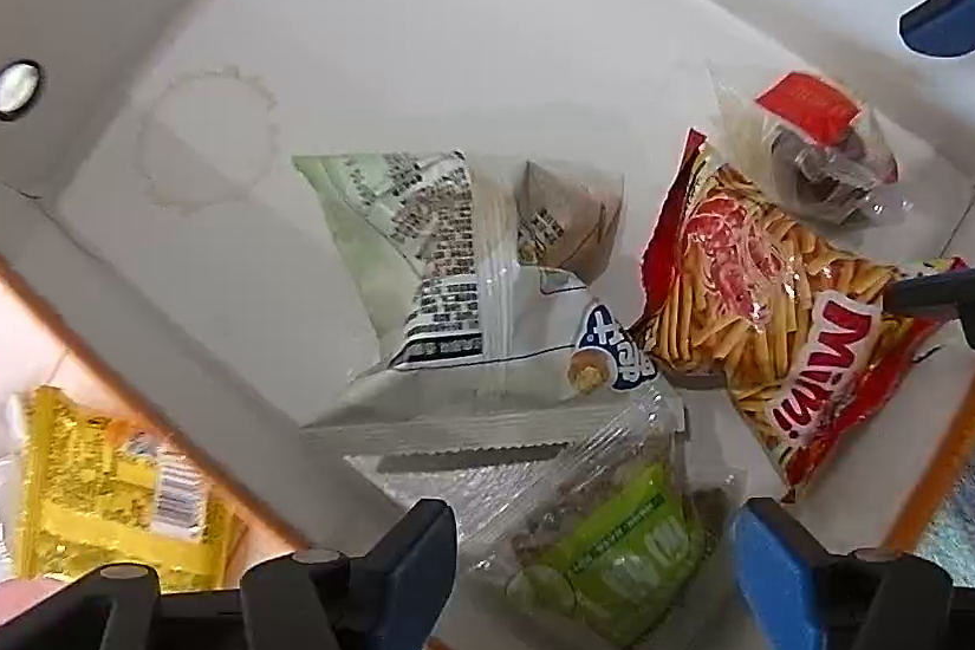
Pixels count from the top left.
A grasp on the green packet at <615, 573> requires a jaw opening of about 2 inches.
Looking at the yellow packet at <109, 493> and the green packet at <615, 573>, what sits nearer the lens is the green packet.
The white packet at <470, 259> appears at a camera distance of 9 inches.
